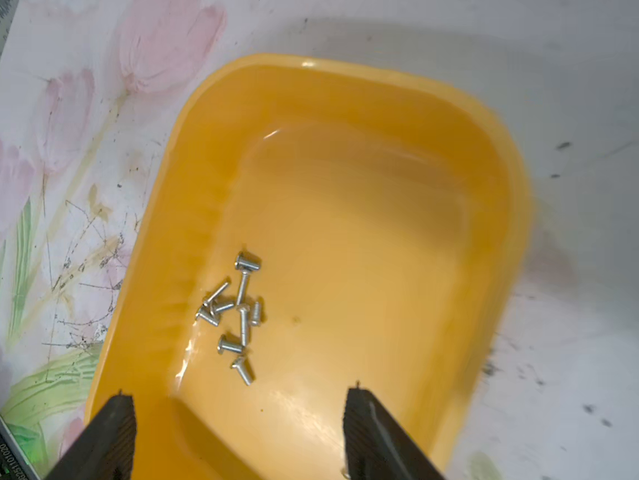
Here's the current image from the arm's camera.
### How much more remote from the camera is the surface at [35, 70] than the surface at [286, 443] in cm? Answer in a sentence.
The surface at [35, 70] is 10.3 cm farther back.

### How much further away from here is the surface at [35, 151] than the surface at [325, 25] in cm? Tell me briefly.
Something like 8.7 cm.

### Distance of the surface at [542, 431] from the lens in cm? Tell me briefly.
Approximately 20.5 cm.

